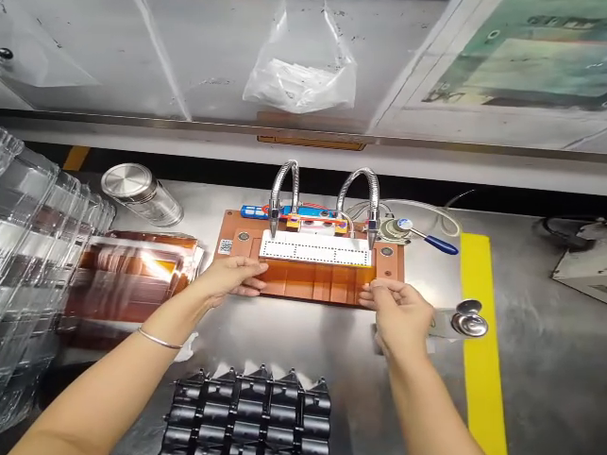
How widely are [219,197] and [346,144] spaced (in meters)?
0.317

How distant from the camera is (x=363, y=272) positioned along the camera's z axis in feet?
1.655

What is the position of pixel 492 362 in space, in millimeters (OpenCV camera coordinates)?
(296, 290, 565)

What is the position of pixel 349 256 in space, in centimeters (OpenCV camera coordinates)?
(6.5, 5.7, 47.5)

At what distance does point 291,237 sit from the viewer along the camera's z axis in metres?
0.472

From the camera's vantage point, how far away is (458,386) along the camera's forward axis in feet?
1.801

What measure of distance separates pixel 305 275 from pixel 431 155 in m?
0.303

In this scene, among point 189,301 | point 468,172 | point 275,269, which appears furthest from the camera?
point 468,172

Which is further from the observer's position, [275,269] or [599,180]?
[599,180]

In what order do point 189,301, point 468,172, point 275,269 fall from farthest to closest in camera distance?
point 468,172 → point 275,269 → point 189,301

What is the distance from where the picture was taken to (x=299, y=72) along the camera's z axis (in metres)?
0.255

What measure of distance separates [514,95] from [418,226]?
0.359 meters

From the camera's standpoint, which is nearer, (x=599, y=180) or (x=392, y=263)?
(x=392, y=263)

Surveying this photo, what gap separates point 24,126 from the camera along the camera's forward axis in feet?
1.239

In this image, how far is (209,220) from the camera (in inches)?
24.59

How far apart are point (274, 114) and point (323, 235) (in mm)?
249

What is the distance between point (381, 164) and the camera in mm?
489

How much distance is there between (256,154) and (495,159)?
0.355m

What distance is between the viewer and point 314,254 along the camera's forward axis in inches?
18.38

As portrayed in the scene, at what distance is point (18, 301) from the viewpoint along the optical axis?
340mm

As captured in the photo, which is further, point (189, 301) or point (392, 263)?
point (392, 263)

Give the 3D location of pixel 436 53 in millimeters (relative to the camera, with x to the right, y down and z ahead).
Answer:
(102, -181, 253)

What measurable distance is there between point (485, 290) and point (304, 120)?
517 millimetres
